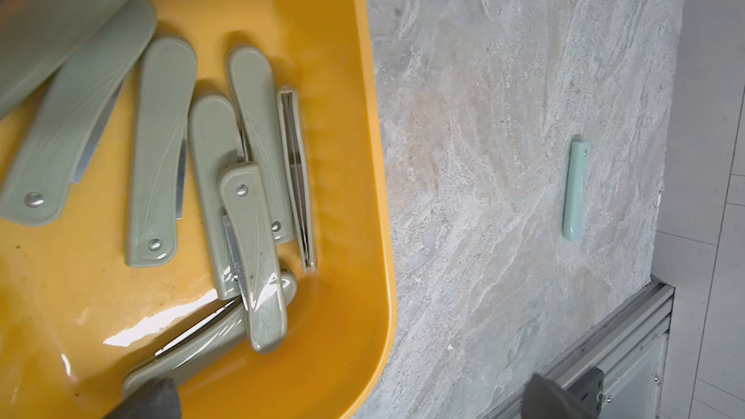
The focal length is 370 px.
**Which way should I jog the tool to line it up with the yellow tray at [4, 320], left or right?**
left

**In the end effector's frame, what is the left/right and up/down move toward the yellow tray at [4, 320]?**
left by 14.0 centimetres and down by 2.6 centimetres

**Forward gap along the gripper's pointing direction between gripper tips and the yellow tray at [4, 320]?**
4.8 centimetres

